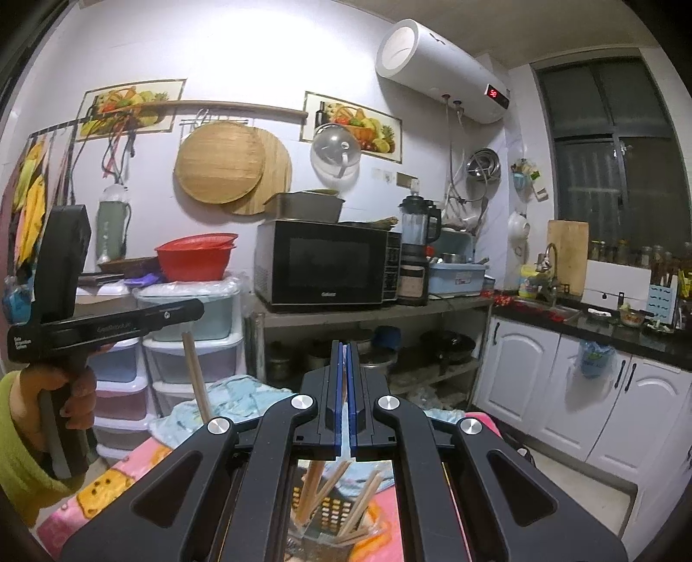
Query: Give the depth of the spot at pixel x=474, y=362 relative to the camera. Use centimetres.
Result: Around 128.0 cm.
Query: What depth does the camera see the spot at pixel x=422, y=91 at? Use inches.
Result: Around 47.2 in.
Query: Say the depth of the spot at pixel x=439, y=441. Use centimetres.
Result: Around 6.7 cm.
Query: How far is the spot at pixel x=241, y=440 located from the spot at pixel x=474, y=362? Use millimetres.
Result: Around 1471 mm.
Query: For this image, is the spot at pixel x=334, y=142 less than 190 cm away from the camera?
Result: Yep.
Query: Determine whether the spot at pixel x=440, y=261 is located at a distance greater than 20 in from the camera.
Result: Yep.
